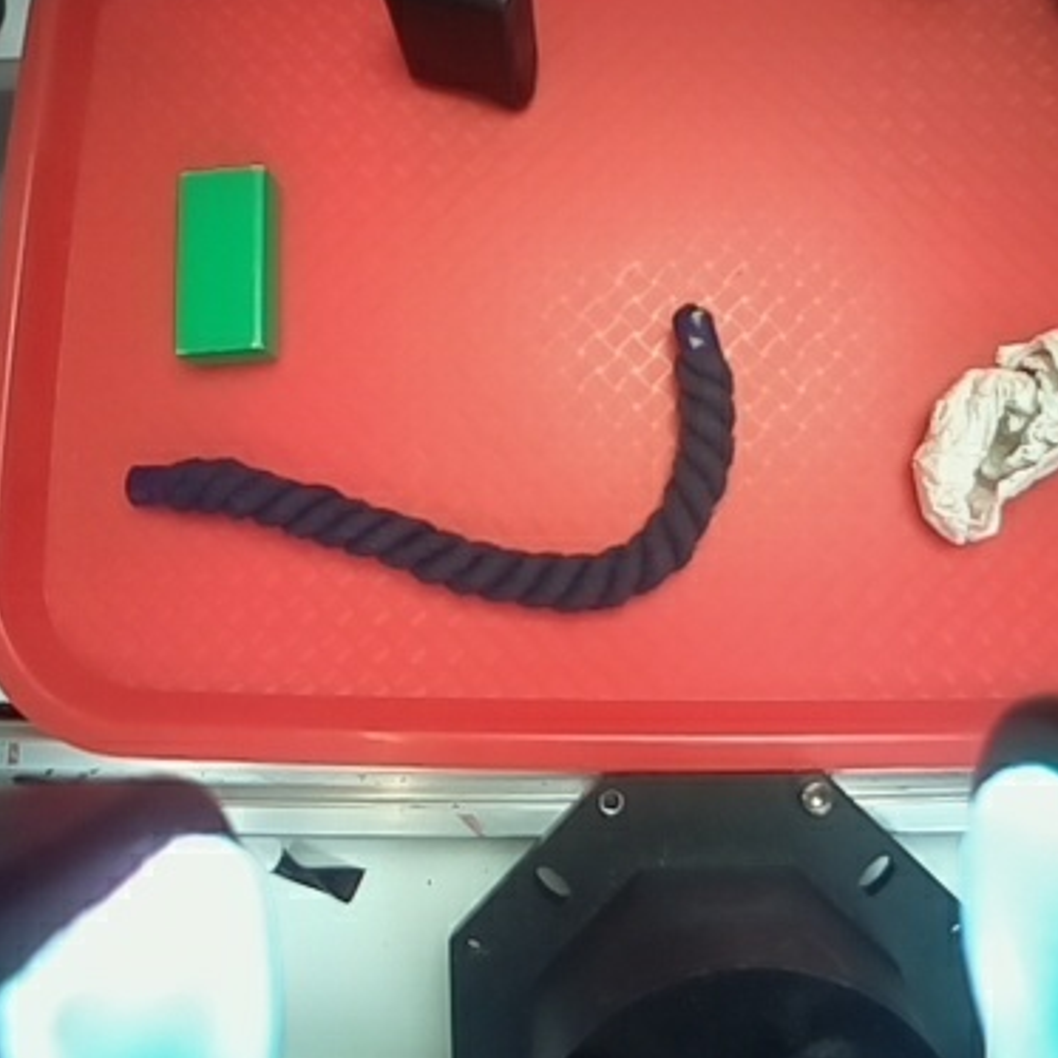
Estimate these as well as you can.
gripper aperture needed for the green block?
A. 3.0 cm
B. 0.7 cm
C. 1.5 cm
A

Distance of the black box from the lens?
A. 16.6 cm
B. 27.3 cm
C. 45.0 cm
B

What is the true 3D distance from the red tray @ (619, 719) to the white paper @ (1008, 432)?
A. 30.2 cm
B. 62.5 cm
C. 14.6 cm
C

